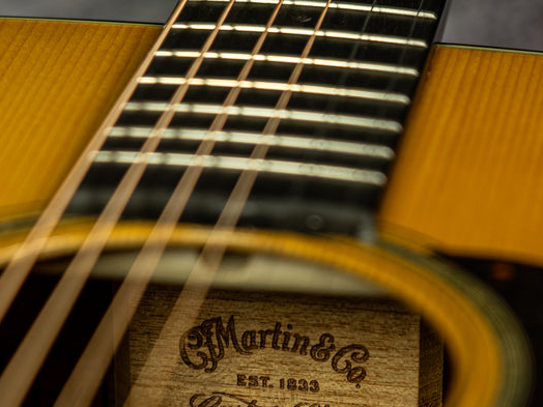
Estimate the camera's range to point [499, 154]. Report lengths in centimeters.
Approximately 33.2 centimeters.
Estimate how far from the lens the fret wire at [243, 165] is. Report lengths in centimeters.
Approximately 32.6 centimeters.
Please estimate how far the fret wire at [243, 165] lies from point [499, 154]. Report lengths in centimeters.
Approximately 5.0 centimeters.
